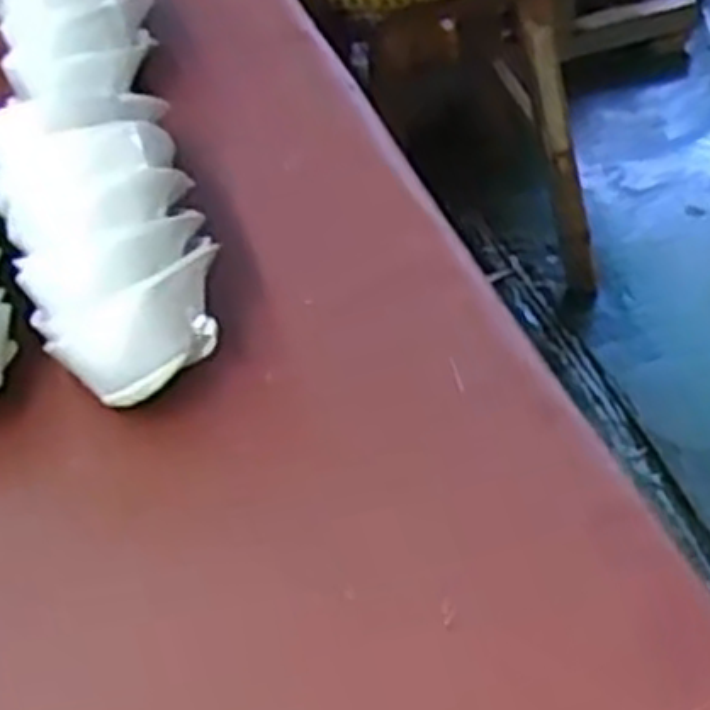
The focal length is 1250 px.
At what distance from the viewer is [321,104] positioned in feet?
3.375

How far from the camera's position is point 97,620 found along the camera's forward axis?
2.370 feet

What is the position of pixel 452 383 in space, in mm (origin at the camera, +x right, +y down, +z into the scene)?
(63, 18, 803)

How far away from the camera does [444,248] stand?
894 millimetres

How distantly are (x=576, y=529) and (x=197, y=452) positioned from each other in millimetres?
240

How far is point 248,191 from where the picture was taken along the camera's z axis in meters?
0.950

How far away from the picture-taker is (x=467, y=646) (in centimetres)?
69.5

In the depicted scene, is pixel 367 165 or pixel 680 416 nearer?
pixel 367 165

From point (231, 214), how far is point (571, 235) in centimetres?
89.8

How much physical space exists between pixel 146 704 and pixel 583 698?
237 mm

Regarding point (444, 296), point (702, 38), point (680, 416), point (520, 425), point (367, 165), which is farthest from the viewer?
point (702, 38)

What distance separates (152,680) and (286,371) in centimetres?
21.9

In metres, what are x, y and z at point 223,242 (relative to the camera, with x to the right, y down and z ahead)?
(-0.091, -0.079, 0.900)

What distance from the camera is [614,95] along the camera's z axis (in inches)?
82.67

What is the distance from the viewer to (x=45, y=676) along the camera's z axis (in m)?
0.704

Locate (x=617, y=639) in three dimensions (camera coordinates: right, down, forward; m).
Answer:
(0.145, 0.158, 0.677)

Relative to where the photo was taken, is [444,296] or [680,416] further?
[680,416]

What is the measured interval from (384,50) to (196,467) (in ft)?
3.917

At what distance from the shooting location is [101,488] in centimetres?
78.1

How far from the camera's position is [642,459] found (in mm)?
1607

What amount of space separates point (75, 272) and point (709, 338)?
1122 mm

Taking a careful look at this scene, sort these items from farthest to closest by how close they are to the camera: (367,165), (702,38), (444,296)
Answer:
(702,38), (367,165), (444,296)

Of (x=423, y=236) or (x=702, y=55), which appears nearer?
(x=423, y=236)
